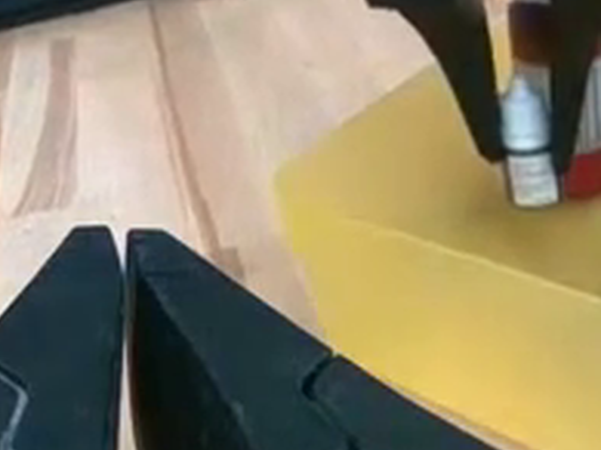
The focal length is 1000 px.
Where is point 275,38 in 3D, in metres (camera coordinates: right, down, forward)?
(-0.016, -0.113, 0.614)

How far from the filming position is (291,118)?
0.523 m

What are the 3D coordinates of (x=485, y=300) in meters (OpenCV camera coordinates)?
(0.047, 0.019, 0.295)

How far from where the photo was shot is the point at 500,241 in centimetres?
41.1

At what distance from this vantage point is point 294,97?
543mm

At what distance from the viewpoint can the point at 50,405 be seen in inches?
2.64

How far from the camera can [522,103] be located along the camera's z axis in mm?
366

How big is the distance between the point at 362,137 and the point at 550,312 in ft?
0.350

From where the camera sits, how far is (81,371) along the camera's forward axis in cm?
7.2

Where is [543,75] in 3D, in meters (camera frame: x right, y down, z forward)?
(0.078, -0.051, 0.361)

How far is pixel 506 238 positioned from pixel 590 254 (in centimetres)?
2.9

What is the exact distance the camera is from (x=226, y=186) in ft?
1.552

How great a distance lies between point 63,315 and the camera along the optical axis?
0.266 ft

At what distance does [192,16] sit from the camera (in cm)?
66.8

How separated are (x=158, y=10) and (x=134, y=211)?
0.887 feet

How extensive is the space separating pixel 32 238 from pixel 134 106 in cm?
13.4
